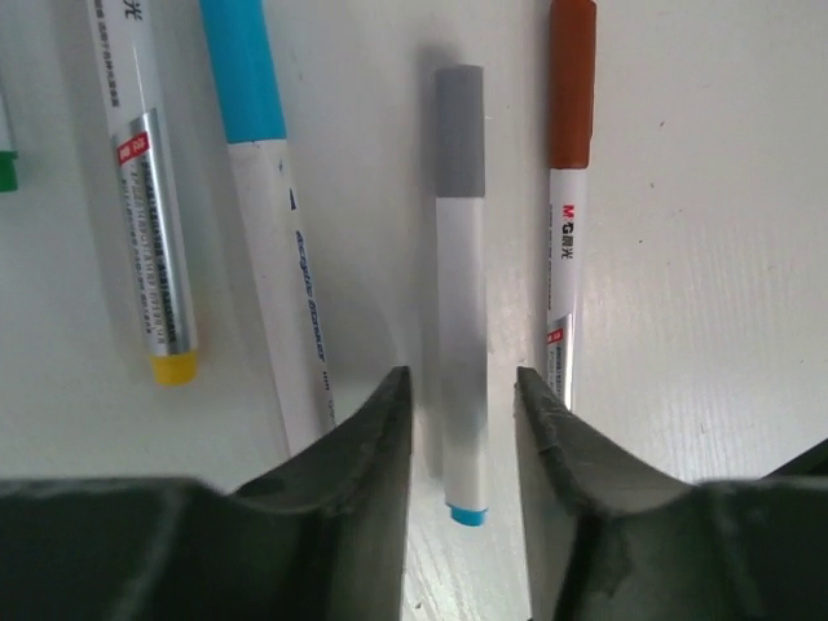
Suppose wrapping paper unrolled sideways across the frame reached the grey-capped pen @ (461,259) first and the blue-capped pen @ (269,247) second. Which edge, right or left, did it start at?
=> right
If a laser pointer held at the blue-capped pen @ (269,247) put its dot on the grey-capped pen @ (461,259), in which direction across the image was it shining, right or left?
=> right
